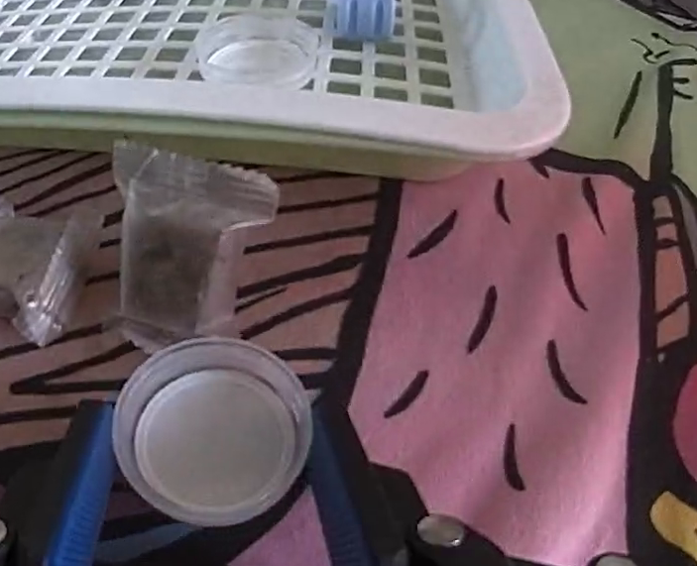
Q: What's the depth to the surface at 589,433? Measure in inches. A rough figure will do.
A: 5 inches
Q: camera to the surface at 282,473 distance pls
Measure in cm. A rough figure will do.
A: 12 centimetres
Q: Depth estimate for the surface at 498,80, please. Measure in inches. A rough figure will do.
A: 7 inches
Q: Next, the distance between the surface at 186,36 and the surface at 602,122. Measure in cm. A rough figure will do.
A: 16 centimetres
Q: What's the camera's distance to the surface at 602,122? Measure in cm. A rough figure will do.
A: 22 centimetres
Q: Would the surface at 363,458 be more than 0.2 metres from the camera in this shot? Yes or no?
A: no
